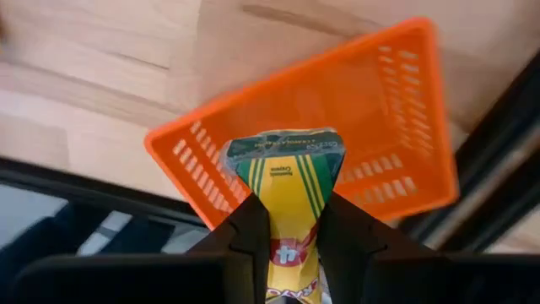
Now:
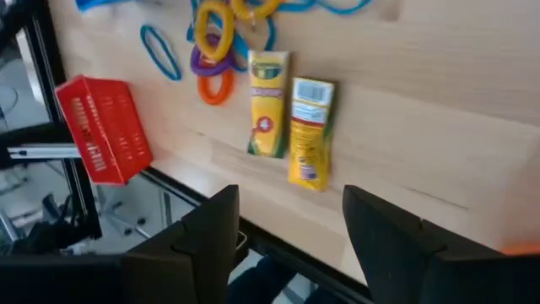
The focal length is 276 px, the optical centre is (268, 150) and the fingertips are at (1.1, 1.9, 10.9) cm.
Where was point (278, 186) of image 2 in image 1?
out of view
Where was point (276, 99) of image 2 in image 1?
out of view
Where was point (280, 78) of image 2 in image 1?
out of view
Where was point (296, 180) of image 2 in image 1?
out of view
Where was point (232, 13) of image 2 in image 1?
out of view
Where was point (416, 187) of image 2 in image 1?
[117, 51]
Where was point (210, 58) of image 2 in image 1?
out of view
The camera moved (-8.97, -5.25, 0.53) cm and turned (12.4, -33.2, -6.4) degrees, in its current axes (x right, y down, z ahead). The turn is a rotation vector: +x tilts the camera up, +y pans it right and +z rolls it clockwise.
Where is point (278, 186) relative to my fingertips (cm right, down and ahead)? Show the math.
In image 1: out of view, so can't triangulate
Estimated depth ≈ 29.0 cm
Right of the camera = (x − centre x) × depth / focal length = (278 − 268) × 29.0 / 276 = 1.1 cm
Down from the camera = (y − centre y) × depth / focal length = (186 − 150) × 29.0 / 276 = 3.8 cm
From the fingertips = (right, down, depth) − fingertips = (1.1, 3.8, 29.0) − (1.1, 1.9, 10.9) = (0.0, 1.9, 18.1) cm
Would the fingertips close on that exact spot? no
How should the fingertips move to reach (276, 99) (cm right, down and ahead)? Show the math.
In image 1: out of view, so can't triangulate
Estimated depth ≈ 23.6 cm
Right of the camera = (x − centre x) × depth / focal length = (276 − 268) × 23.6 / 276 = 0.7 cm
Down from the camera = (y − centre y) × depth / focal length = (99 − 150) × 23.6 / 276 = -4.4 cm
From the fingertips = (right, down, depth) − fingertips = (0.7, -4.4, 23.6) − (1.1, 1.9, 10.9) = (-0.4, -6.3, 12.7) cm
Would the fingertips close on that exact spot? no
